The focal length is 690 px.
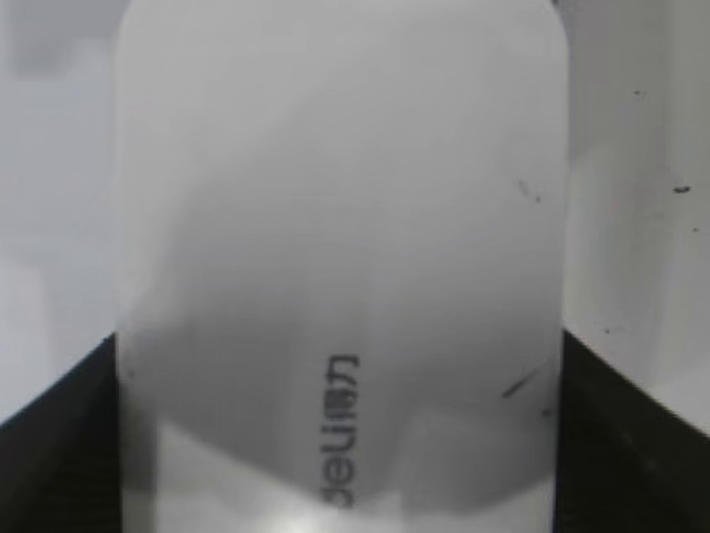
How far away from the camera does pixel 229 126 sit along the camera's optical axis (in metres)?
0.091

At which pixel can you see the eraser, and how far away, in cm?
[338, 255], 9.3 cm

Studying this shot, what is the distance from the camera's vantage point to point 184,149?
9.1 centimetres

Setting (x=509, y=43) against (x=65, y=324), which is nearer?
(x=509, y=43)

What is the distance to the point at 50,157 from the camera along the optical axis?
136 mm

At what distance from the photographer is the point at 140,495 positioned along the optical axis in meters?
0.098

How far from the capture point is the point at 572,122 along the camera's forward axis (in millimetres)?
145

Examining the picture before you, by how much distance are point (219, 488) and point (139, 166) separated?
0.045m

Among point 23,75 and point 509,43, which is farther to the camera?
point 23,75

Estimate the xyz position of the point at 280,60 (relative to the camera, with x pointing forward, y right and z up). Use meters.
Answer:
(0.090, -0.010, 0.027)

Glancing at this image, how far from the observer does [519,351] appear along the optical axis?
0.315ft

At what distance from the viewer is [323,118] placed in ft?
0.299

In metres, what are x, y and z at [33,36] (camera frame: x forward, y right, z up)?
(0.130, -0.062, 0.044)

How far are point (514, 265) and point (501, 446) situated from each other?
0.025 metres

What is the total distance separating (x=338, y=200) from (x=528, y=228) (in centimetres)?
2.6

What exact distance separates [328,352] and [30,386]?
3.37 inches

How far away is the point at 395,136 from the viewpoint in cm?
9.2

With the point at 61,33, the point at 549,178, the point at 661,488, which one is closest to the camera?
the point at 661,488
